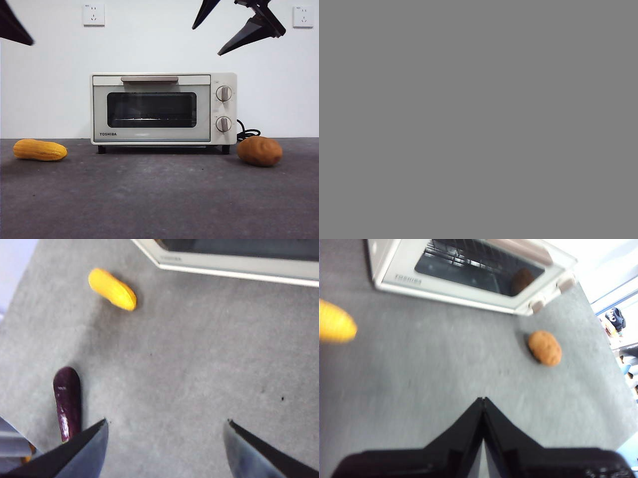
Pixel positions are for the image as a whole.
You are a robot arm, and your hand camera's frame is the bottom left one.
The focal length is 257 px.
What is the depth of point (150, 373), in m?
0.420
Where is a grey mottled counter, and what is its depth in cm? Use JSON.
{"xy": [211, 365], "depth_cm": 36.7}
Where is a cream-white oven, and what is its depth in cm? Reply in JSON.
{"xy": [239, 265], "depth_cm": 32.8}
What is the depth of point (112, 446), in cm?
42.5
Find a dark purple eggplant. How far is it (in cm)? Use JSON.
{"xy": [67, 402], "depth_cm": 45.7}
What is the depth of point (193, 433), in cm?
35.9
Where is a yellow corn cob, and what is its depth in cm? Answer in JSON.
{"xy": [112, 290], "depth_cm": 46.0}
